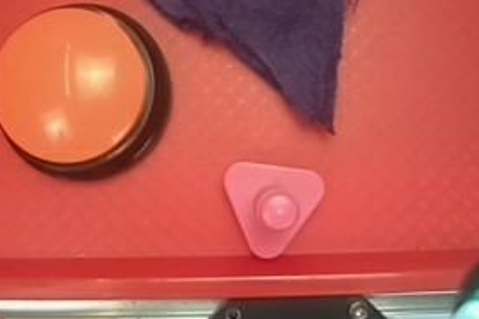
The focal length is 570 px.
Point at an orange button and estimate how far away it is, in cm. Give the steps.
Pixel: (74, 85)
Edge pixels: (30, 21), (130, 161)
Size in the image = sqrt((130 - 30)**2 + (161 - 21)**2) = 172 px
Real size ~ 7.8 cm
Distance = focal length * real size / size in the image = 570 * 7.8 / 172 = 25.8 cm
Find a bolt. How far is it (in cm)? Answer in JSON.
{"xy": [273, 207], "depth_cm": 27.0}
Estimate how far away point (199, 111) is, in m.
0.285
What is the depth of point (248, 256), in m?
0.281
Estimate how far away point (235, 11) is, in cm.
27.3
